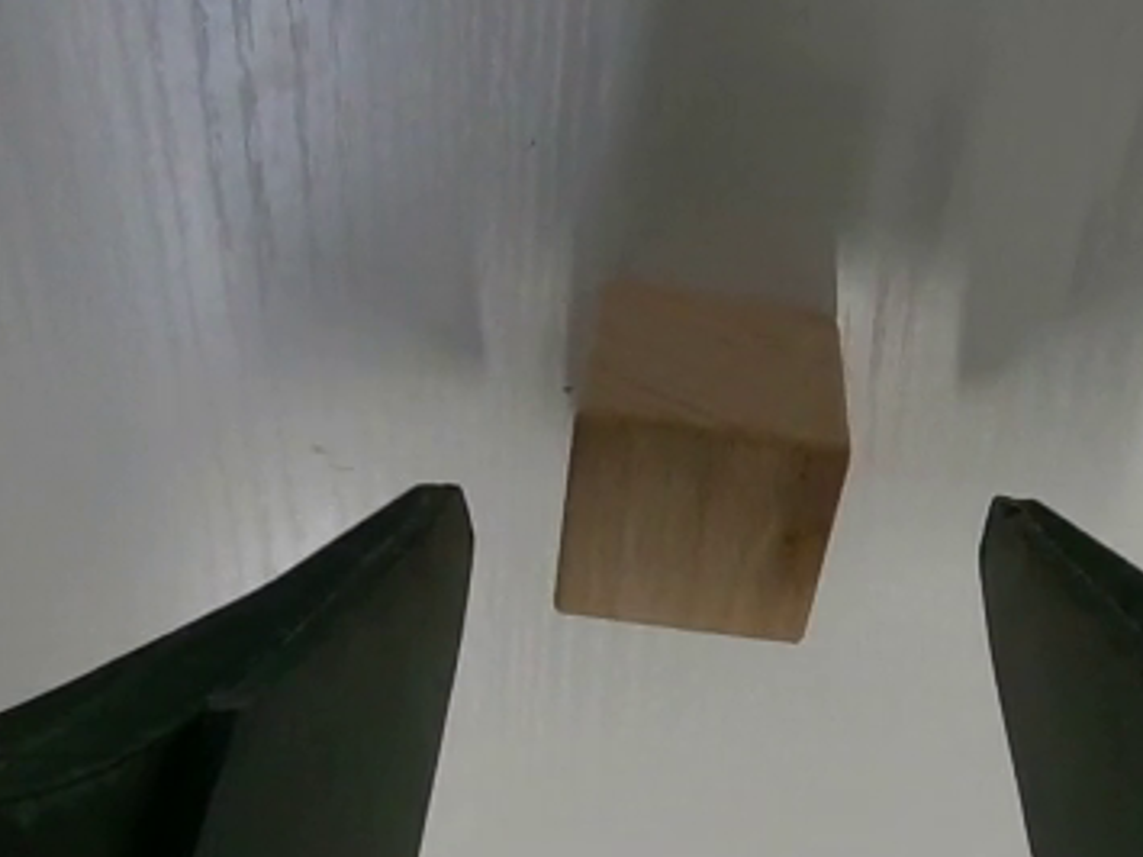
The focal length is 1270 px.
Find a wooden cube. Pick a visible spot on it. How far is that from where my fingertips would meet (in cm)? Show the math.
Where the fingertips would meet: at (714, 525), depth ≈ 14.9 cm
Wooden cube: at (709, 436), depth ≈ 13.5 cm
Ahead = object depth − fingertip depth = 13.5 − 14.9 = -1.4 cm
Right of the fingertips ≈ 0.0 cm
Down from the fingertips ≈ -1.1 cm
Straight-line distance = √(ahead² + right² + down²) = √((-1.4)² + 0.0² + (-1.1)²) = 1.8 cm
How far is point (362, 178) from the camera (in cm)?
15.0
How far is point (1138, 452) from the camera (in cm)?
16.9
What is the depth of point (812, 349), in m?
0.152
